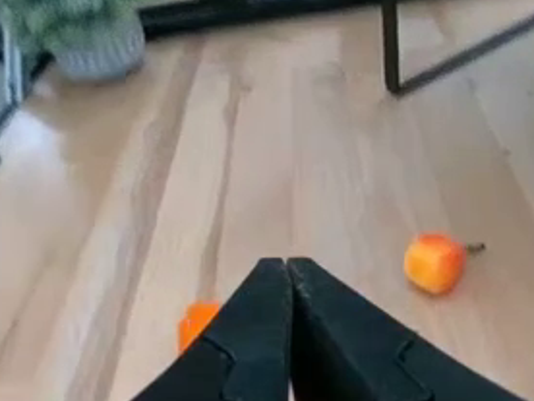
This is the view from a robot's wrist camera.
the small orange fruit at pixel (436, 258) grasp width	2.9 cm
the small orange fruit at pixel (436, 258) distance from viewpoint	31.9 cm
